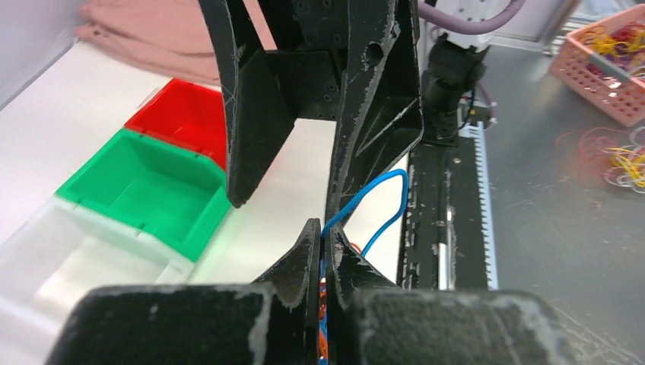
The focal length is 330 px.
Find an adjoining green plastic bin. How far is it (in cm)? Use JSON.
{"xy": [150, 184], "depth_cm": 49.4}
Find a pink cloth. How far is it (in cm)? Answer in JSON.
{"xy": [150, 32], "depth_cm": 66.3}
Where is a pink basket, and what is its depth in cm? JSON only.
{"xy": [617, 94], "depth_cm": 61.2}
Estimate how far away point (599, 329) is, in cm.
41.2
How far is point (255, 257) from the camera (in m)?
0.44
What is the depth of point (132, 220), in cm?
37.6
